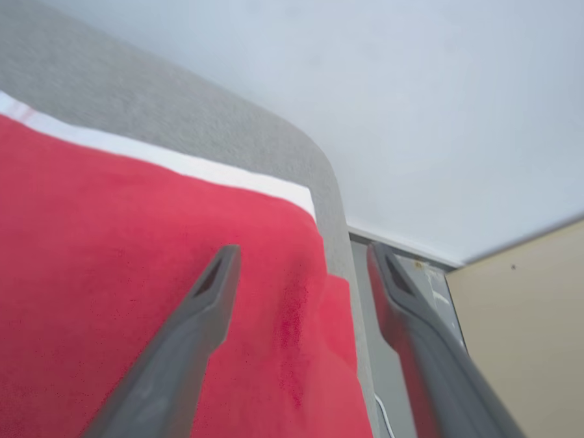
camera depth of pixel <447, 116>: 51.8 cm
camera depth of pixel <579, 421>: 64.4 cm
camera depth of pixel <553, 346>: 73.5 cm
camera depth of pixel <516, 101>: 49.6 cm
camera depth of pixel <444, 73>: 45.9 cm
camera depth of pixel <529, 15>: 39.3 cm
